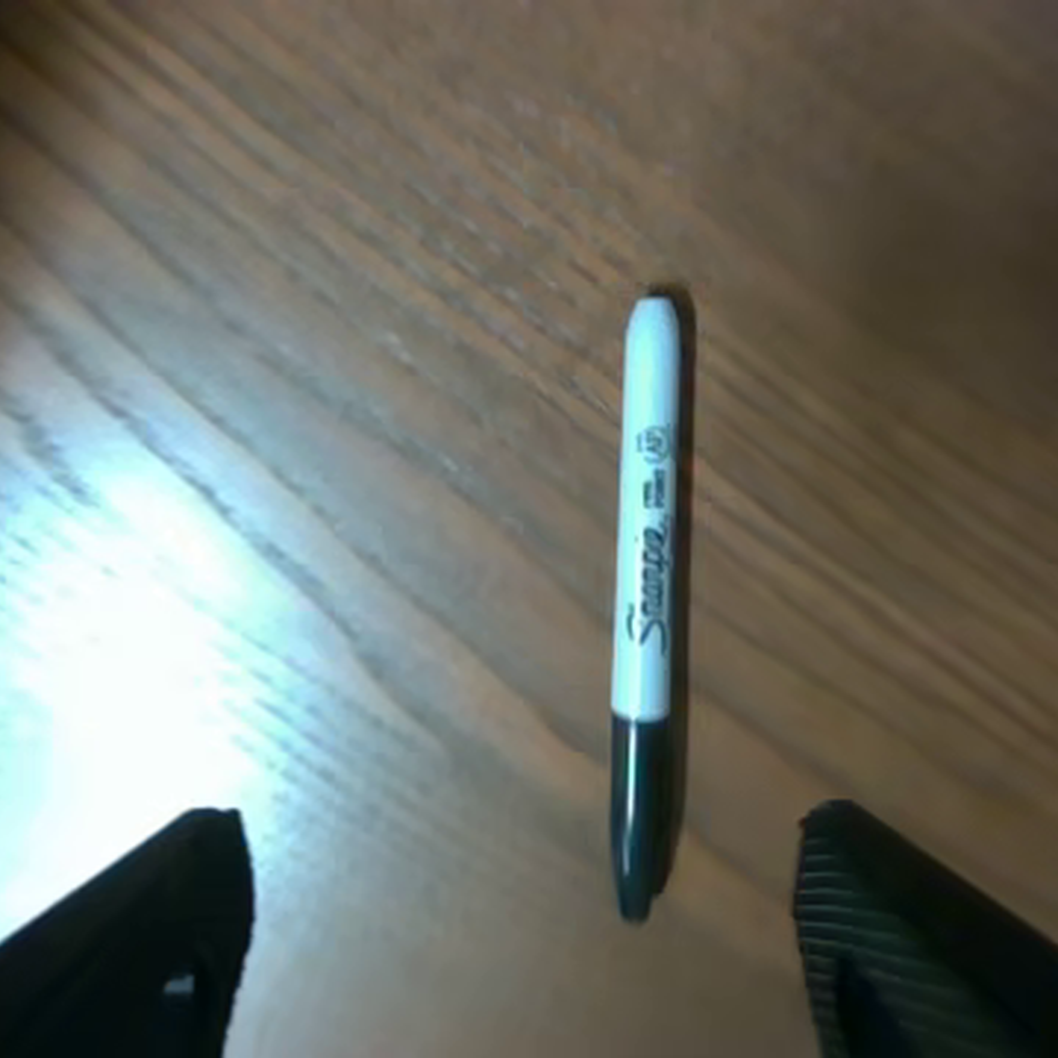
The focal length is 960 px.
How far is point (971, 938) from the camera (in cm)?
6.7
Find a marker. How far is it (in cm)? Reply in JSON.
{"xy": [650, 365], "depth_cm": 19.3}
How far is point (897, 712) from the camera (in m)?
0.210
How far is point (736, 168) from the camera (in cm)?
18.7
